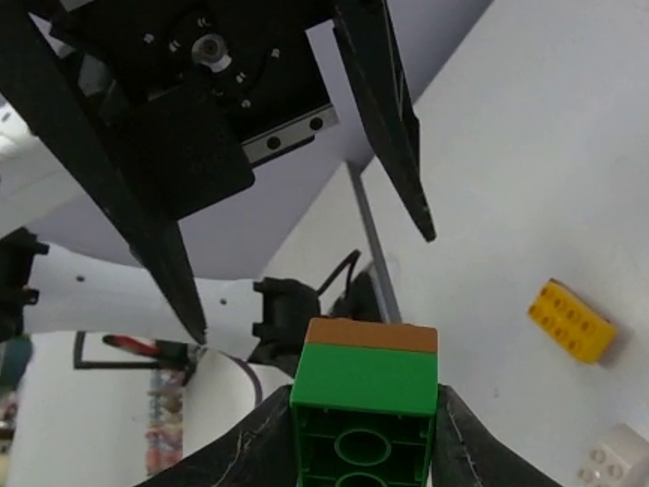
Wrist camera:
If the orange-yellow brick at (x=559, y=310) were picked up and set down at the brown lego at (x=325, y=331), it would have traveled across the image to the left.
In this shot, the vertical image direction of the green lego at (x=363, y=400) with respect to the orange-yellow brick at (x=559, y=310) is down.
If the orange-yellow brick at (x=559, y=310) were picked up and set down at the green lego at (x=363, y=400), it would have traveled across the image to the left.
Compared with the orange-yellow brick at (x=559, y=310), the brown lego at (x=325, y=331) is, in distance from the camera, closer.
